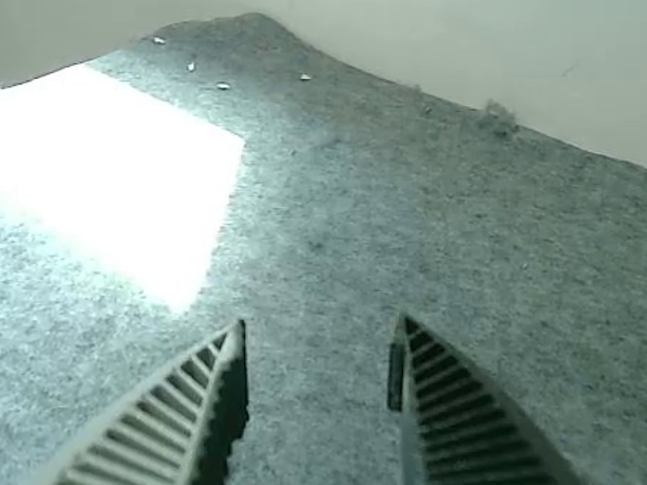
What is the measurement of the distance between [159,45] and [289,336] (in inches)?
13.12

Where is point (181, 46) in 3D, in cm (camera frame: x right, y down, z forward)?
(-11.6, -16.1, 52.7)

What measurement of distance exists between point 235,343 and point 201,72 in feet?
1.34

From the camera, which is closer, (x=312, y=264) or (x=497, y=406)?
(x=497, y=406)

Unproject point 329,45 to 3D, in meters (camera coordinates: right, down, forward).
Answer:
(0.005, -0.168, 0.546)

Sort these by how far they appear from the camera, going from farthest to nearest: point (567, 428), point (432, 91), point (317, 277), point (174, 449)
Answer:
point (432, 91) > point (317, 277) > point (567, 428) > point (174, 449)

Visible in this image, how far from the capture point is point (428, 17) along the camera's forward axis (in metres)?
0.48

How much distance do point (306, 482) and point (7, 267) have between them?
0.18 meters

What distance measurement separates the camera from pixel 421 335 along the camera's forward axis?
0.12m

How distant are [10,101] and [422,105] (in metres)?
0.29

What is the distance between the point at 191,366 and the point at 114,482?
31mm

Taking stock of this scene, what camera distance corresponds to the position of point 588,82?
0.44 m

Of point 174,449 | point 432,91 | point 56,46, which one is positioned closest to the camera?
point 174,449

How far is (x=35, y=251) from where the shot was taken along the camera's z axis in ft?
1.05

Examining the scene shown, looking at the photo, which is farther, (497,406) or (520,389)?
(520,389)

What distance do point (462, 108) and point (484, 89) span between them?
0.068 ft

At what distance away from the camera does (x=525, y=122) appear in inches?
18.79

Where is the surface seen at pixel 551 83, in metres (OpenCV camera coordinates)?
(0.160, -0.111, 0.455)

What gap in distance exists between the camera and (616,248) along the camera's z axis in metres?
0.37

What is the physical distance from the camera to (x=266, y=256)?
33.5 cm

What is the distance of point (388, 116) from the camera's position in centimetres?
47.1

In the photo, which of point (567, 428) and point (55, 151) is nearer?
point (567, 428)

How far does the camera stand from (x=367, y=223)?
1.202 ft
